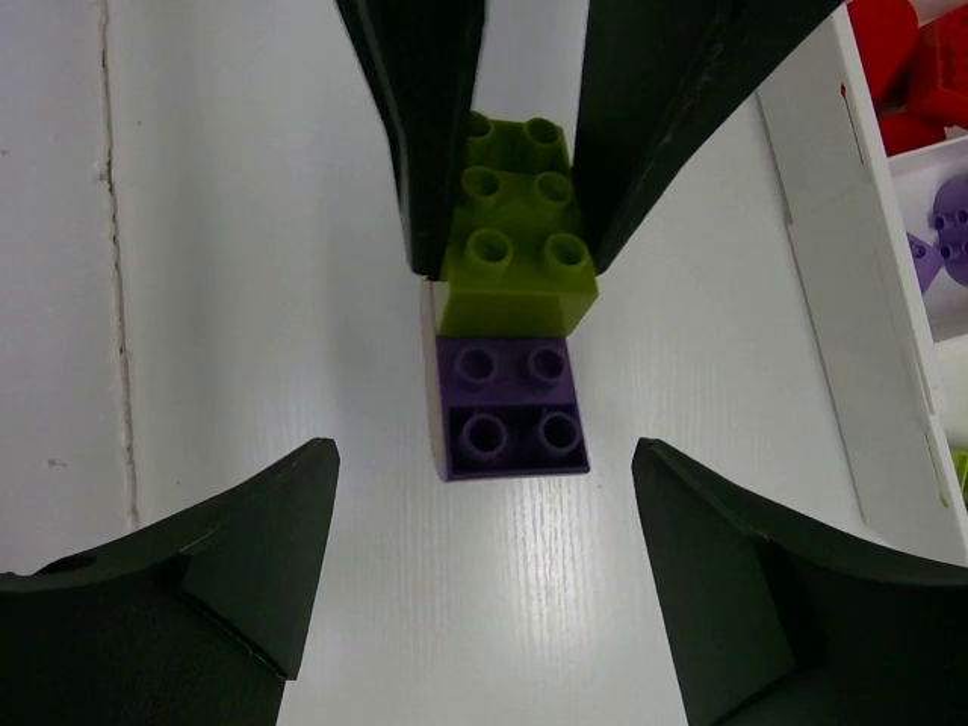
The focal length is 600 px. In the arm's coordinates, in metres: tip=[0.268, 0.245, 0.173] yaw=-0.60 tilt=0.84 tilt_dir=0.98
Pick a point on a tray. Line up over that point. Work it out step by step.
Tray: at (847, 303)
Going straight down, the gripper lands at: (484, 456)
Error right in the picture ≈ 0.175 m
Error up in the picture ≈ 0.051 m
Picture right, in the arm's axes = (cos(yaw), sin(yaw)) = (cos(-0.60), sin(-0.60)) = (0.825, -0.565)
Picture up, in the arm's axes = (-sin(yaw), cos(yaw)) = (0.565, 0.825)
Move = error right · picture right + error up · picture up = 0.175 · (0.825, -0.565) + 0.051 · (0.565, 0.825) = (0.173, -0.057) m
Goal = tip + move = (0.268, 0.245) + (0.173, -0.057) = (0.441, 0.188) m
Length of the move = √(0.173² + (-0.057)²) = 0.182 m
Lined up before moving (within 0.02 m)? 0.182 ≥ 0.02, so no
